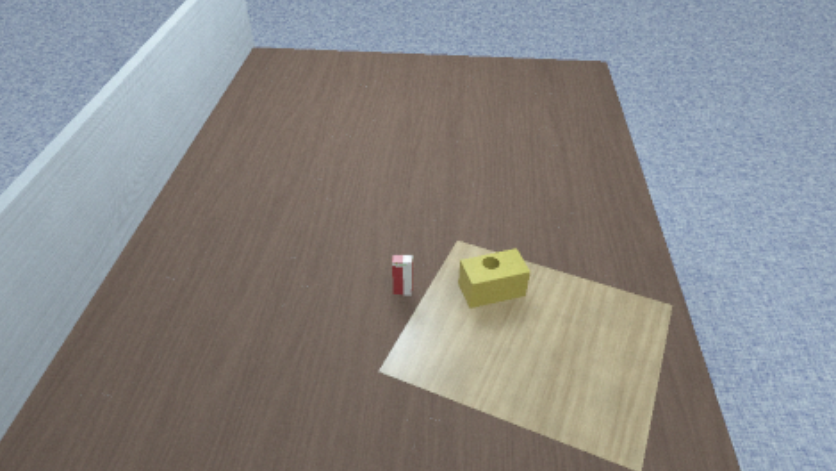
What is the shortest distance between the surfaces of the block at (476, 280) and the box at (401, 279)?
0.07m
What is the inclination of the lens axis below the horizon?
42°
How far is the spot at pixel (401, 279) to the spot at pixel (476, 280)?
0.11m
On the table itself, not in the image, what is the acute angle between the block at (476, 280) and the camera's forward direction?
73°
